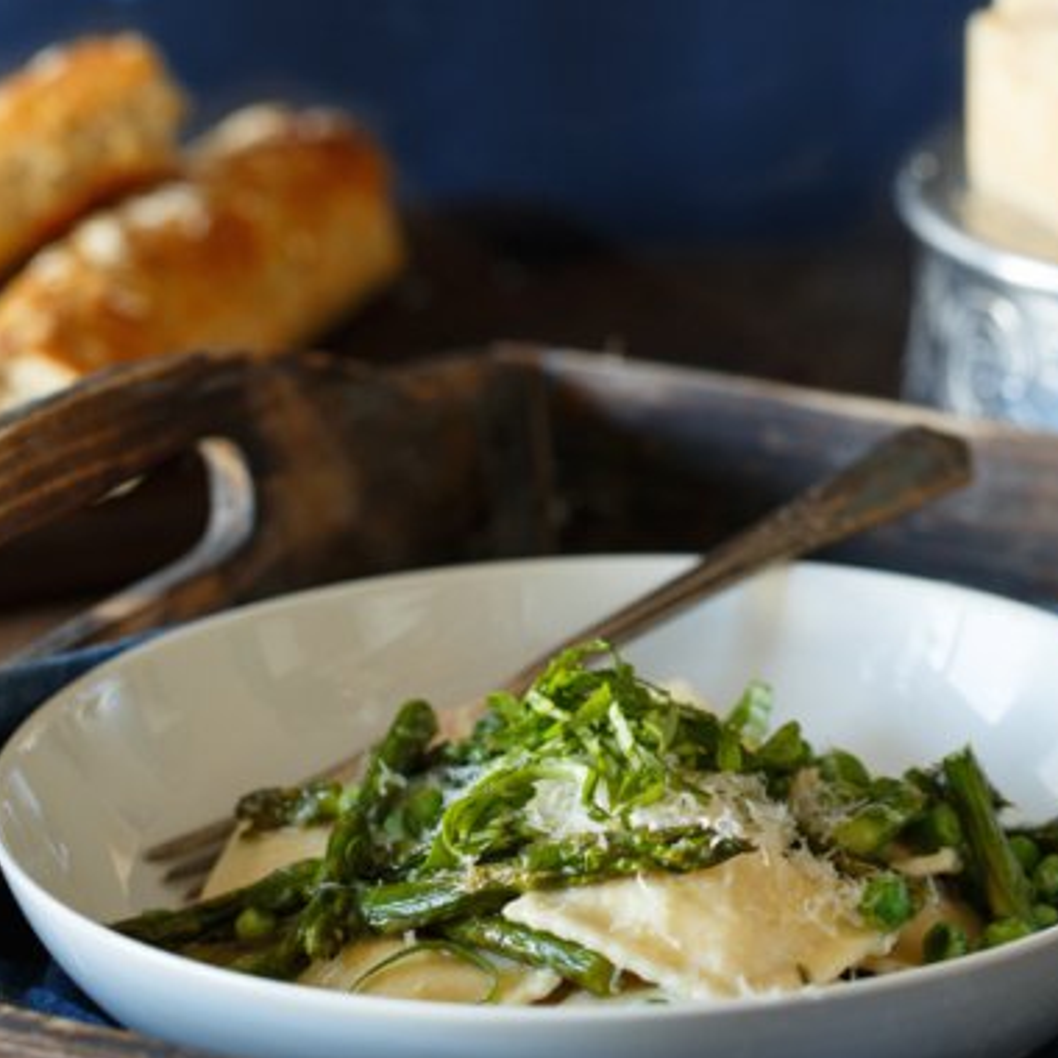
The green asparagus spear seen at (538, 875) or the silver fork, which one's closer? the green asparagus spear
Taking depth into account, what's the distance between the silver fork seen at (714, 572) and the green asparagus spear seen at (538, 875)? (Unit: millimetres) 131 mm
